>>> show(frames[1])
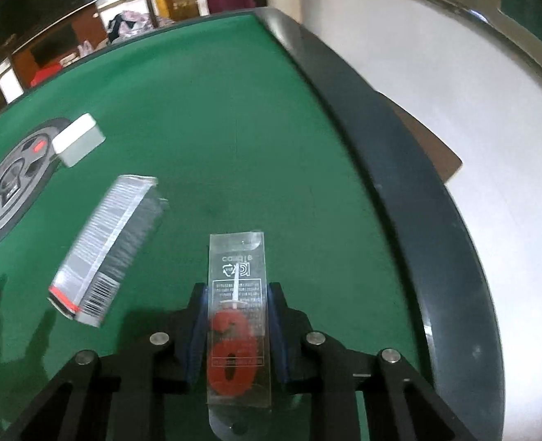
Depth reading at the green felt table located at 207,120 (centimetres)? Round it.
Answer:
About 20 centimetres.
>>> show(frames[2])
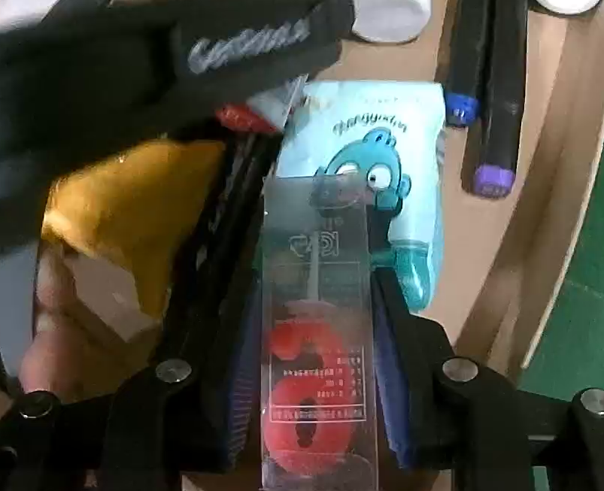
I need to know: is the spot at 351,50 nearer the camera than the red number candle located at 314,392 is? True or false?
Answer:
False.
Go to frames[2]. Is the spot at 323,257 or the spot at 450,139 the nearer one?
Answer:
The spot at 323,257.
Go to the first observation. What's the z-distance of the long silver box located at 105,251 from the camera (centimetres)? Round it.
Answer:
About 11 centimetres.
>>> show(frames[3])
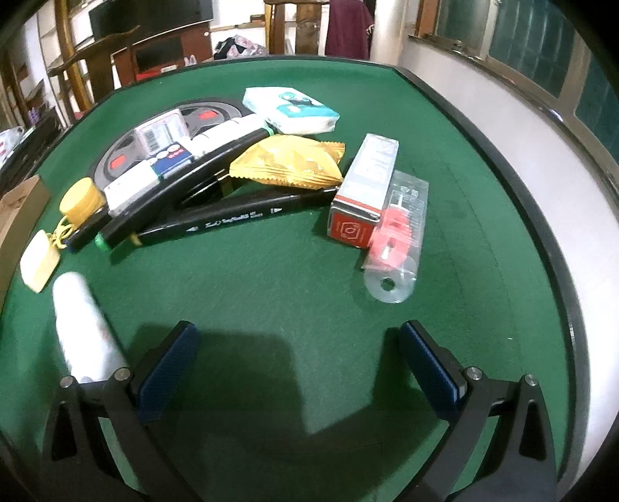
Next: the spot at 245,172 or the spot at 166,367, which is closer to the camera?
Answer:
The spot at 166,367.
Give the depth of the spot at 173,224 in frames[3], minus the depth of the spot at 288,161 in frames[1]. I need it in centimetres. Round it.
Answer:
-4 centimetres.
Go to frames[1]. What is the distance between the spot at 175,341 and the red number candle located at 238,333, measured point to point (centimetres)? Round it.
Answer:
About 3 centimetres.
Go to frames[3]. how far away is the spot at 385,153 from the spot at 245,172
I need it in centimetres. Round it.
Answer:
About 9 centimetres.
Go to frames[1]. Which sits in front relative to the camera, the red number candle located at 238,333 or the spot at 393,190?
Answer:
The red number candle located at 238,333.
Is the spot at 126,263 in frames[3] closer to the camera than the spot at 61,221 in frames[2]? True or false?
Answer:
True.
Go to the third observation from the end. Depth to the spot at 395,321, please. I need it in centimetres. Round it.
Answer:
About 11 centimetres.
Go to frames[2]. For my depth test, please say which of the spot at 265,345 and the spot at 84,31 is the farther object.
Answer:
The spot at 265,345.
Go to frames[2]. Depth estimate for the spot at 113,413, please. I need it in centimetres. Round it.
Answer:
About 7 centimetres.
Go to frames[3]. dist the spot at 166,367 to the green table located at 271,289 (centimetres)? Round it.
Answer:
About 6 centimetres.
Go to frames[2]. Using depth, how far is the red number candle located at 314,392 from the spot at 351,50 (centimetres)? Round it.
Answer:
About 13 centimetres.
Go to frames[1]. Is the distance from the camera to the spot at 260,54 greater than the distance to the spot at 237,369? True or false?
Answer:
True.
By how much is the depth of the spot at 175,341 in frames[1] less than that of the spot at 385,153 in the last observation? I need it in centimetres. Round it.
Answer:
6 centimetres.
